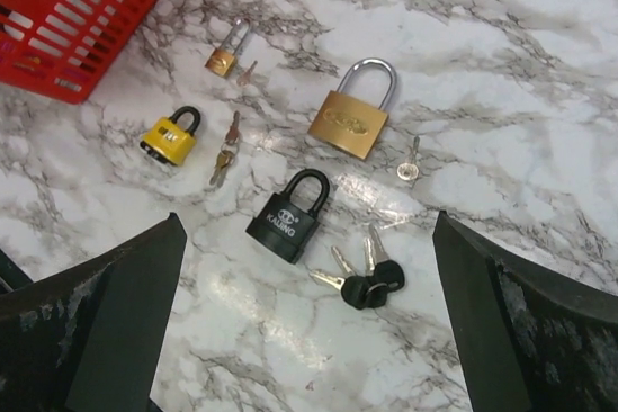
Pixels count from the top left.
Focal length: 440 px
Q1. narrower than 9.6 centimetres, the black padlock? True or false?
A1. True

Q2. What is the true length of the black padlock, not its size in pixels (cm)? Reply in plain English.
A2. 8.8 centimetres.

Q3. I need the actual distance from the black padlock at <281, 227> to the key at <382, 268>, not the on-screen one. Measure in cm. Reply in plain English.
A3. 9.8 centimetres

